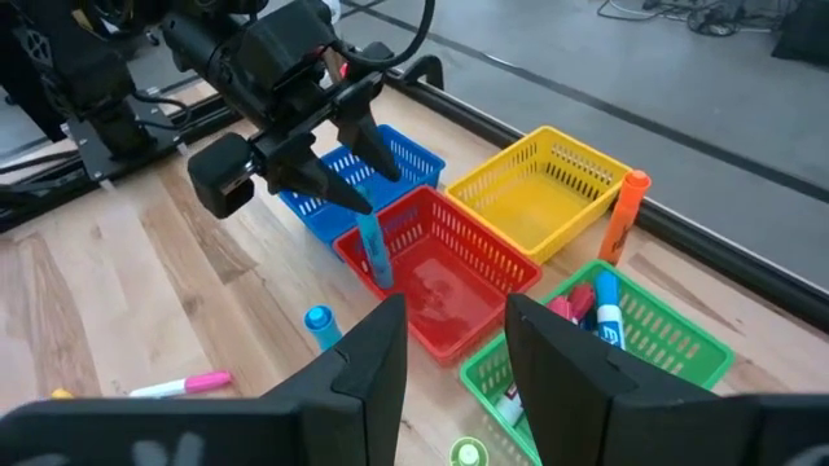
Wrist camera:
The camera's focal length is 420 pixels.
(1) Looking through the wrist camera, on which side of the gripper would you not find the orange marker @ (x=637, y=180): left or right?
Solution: left
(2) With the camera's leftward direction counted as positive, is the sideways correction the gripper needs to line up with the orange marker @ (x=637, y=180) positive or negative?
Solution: negative
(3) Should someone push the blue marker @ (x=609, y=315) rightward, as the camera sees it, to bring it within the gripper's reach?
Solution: no
